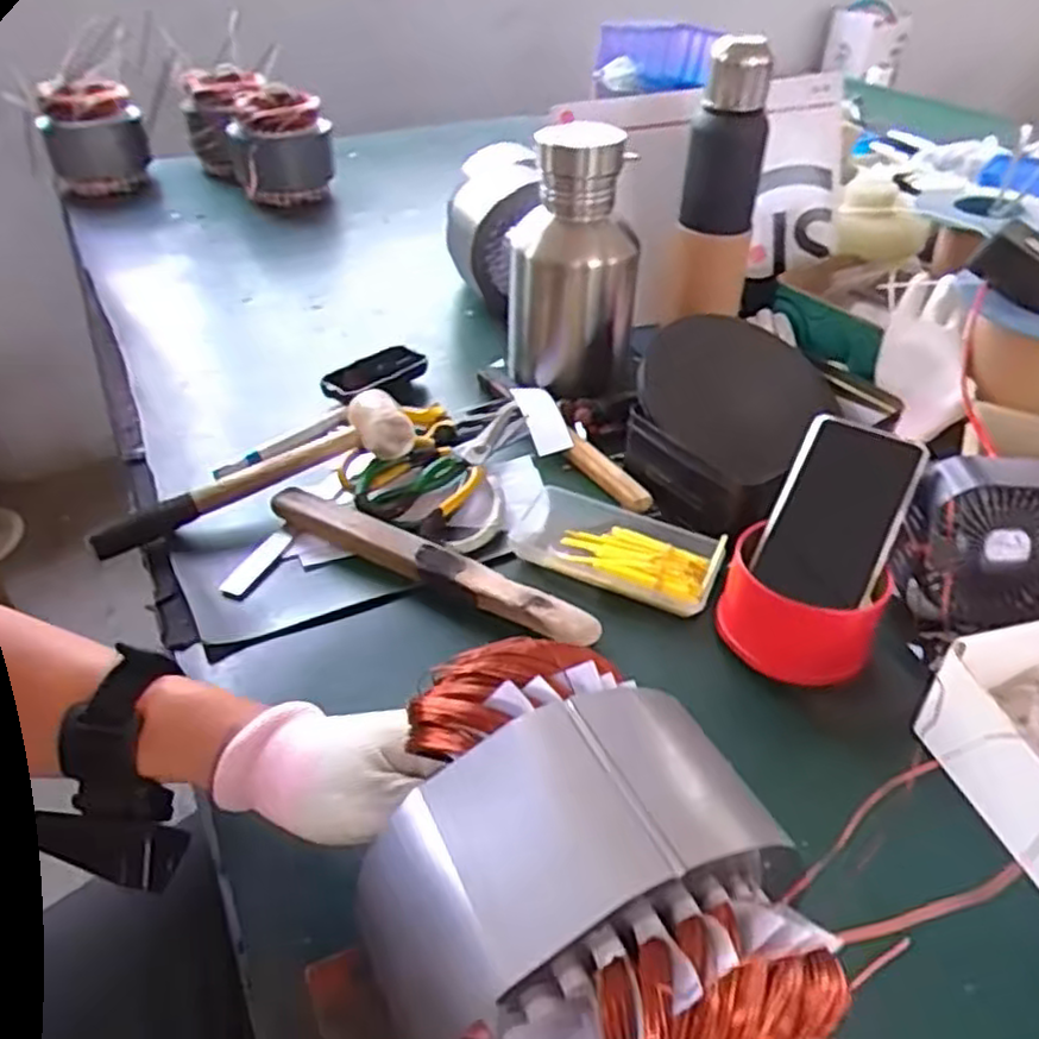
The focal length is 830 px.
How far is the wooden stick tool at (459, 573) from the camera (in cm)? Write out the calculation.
Edge pixels: (273, 499), (600, 635)
True span across the line of sight ≈ 25.8 cm
Apparent span = √((600 − 273)² + (635 − 499)²) = 354 px
Distance from the camera = focal length × true span ÷ apparent span = 830 × 25.8 ÷ 354 = 60.5 cm
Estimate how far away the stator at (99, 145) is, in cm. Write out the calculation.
Edge pixels: (92, 79), (92, 198)
True span across the line of sight ≈ 18.4 cm
Apparent span = 198 − 79 = 119 px
Distance from the camera = focal length × true span ÷ apparent span = 830 × 18.4 ÷ 119 = 128.3 cm
